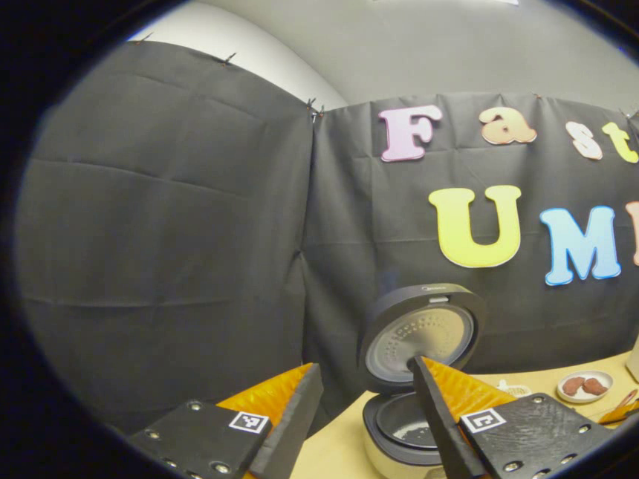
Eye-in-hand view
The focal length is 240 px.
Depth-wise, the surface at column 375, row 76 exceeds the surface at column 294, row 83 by thirty-three centimetres.
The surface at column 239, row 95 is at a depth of eighty-two centimetres.
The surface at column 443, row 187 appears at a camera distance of seventy-eight centimetres.
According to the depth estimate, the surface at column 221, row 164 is seventy-six centimetres from the camera.
